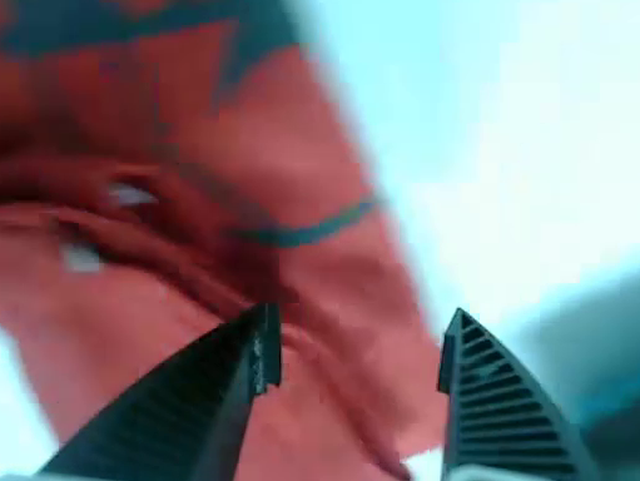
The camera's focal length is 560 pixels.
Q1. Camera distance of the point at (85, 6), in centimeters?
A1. around 12.1 cm

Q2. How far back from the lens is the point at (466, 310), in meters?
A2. around 0.156 m

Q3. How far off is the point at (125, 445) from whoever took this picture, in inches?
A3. around 3.4 in

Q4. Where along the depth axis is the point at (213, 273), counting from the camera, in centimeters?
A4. around 14.5 cm

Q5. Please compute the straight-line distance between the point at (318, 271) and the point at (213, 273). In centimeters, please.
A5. around 2.7 cm

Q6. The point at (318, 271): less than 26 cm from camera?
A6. yes

